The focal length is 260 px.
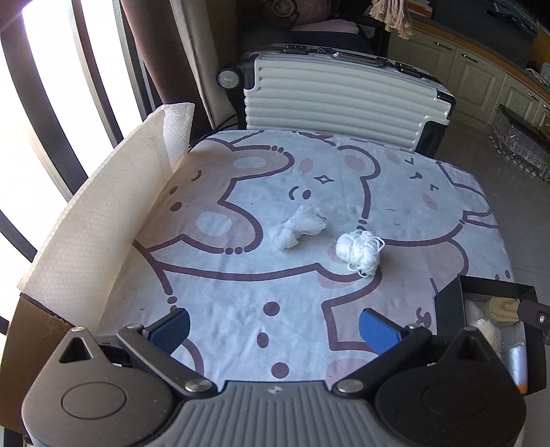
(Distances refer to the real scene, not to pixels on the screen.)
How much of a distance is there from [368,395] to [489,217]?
1.981 feet

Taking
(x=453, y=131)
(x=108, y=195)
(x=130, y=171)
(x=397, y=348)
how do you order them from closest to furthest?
(x=397, y=348) → (x=108, y=195) → (x=130, y=171) → (x=453, y=131)

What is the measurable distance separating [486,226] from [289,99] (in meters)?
0.516

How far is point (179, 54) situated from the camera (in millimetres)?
378

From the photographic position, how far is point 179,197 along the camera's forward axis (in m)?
0.459

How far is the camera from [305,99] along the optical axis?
489 mm

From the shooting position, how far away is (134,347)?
0.074 meters

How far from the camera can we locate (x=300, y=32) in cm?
52.0

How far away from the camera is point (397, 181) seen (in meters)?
0.471

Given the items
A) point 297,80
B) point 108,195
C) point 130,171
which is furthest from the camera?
point 297,80

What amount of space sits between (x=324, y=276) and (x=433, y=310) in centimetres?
17.6

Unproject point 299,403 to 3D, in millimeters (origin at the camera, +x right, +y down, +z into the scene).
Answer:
(6, 37, 54)

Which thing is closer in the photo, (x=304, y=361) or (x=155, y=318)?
(x=304, y=361)

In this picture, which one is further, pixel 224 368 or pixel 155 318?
pixel 155 318

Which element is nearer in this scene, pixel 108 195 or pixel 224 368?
pixel 224 368

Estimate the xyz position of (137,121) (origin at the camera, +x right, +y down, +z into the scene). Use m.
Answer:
(-0.336, -0.319, 0.509)

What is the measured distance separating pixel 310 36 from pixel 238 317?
724 millimetres

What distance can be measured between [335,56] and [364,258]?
44.1cm

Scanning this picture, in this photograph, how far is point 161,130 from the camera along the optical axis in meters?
0.422

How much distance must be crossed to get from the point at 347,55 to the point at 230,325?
0.580 meters

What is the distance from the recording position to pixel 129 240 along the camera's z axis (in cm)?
40.1

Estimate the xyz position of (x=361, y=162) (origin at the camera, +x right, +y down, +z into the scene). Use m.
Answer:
(0.186, -0.189, 0.500)

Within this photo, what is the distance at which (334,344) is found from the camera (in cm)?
30.2
